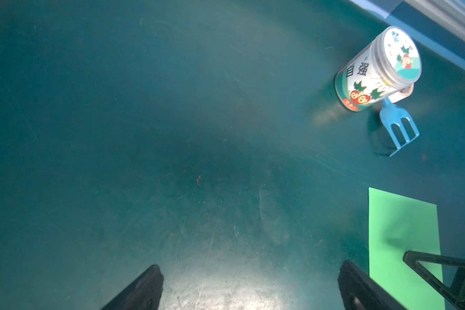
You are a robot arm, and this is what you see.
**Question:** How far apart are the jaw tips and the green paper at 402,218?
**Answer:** roughly 0.371 m

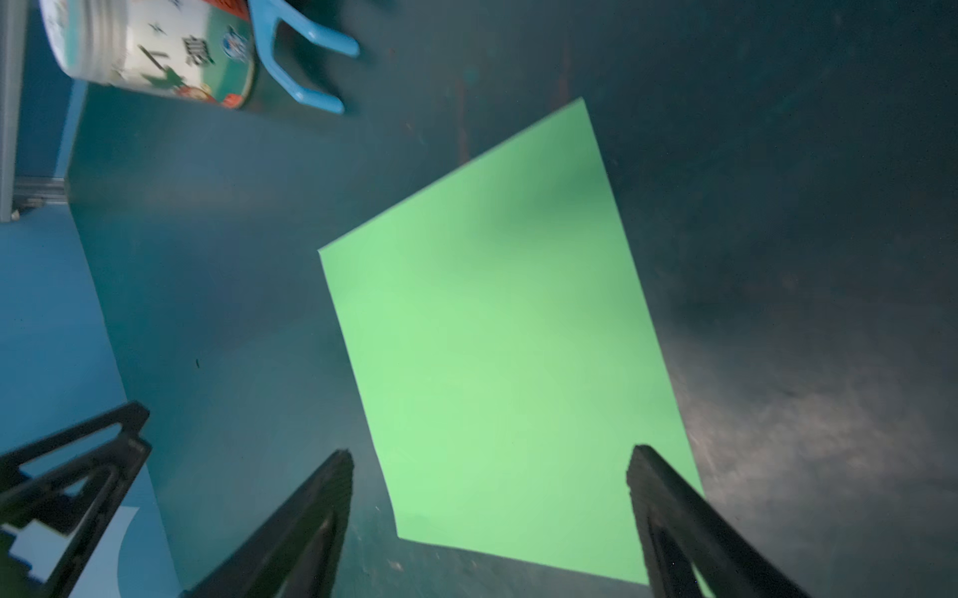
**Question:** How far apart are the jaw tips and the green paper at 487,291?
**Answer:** roughly 0.085 m

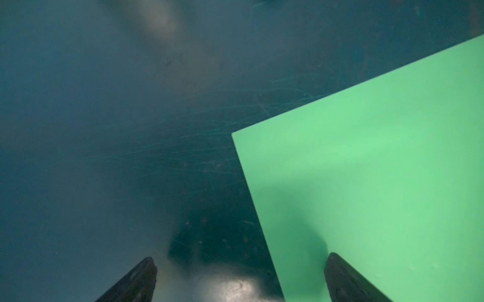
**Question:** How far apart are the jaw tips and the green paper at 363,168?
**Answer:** roughly 0.083 m

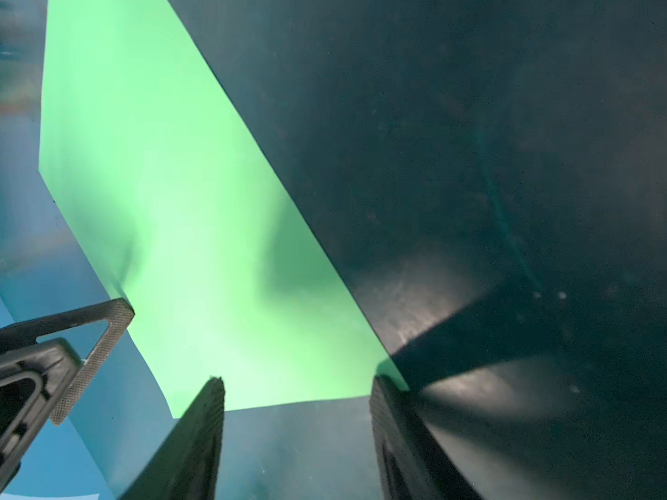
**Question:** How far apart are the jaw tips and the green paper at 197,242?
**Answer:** roughly 0.063 m

